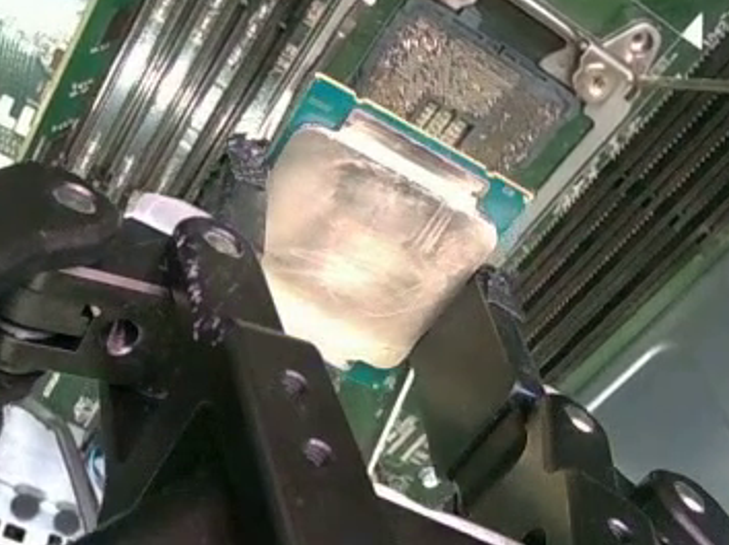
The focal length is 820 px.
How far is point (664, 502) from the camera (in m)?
0.11
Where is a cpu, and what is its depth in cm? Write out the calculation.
Position in the image: (373, 231)
Opposite edges: (265, 183), (453, 289)
Apparent span = √((453 − 265)² + (289 − 183)²) = 216 px
Real span ≈ 4.0 cm
Distance = focal length × real span / apparent span = 820 × 4.0 / 216 = 15.2 cm
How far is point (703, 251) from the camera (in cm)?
22.5
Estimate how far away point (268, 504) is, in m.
0.07
